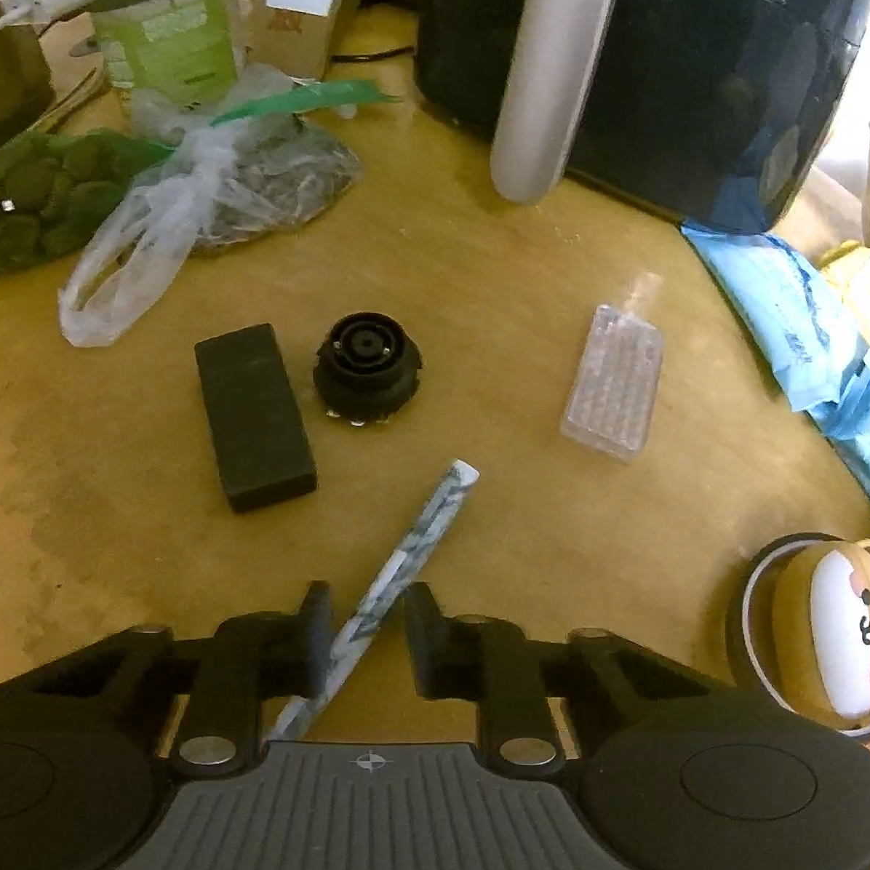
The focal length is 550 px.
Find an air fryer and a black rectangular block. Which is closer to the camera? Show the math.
Air fryer: pixel (704, 67), depth ≈ 16.2 cm
Black rectangular block: pixel (253, 417), depth ≈ 18.4 cm
Depths: 16.2 < 18.4
Answer: air fryer
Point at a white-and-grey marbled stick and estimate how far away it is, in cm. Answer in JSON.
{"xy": [412, 553], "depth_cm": 16.4}
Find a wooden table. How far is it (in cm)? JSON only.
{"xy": [522, 263], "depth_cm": 23.4}
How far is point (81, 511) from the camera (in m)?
0.186
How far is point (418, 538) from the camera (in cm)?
16.6
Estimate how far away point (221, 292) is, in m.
0.228
